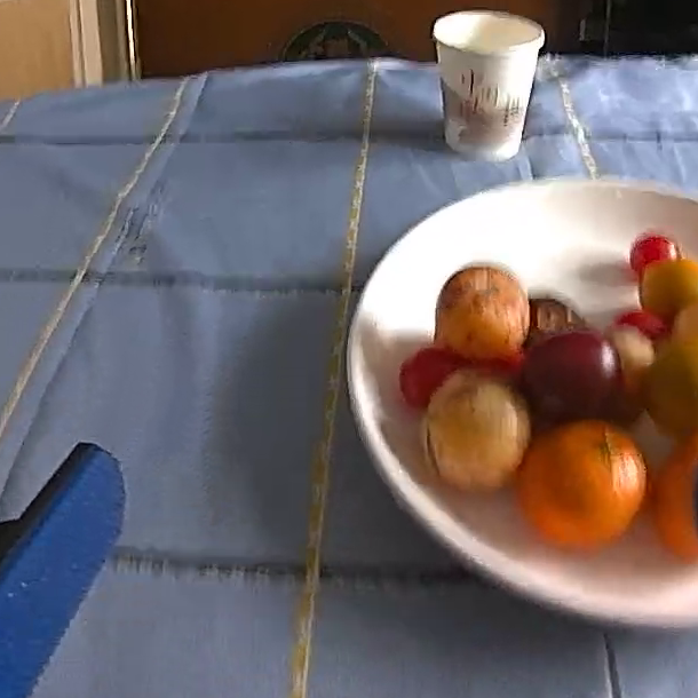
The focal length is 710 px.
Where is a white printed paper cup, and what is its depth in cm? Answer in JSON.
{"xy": [484, 52], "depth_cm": 43.0}
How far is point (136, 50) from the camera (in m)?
1.183
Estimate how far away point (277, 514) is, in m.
0.266
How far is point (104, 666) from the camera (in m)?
0.209
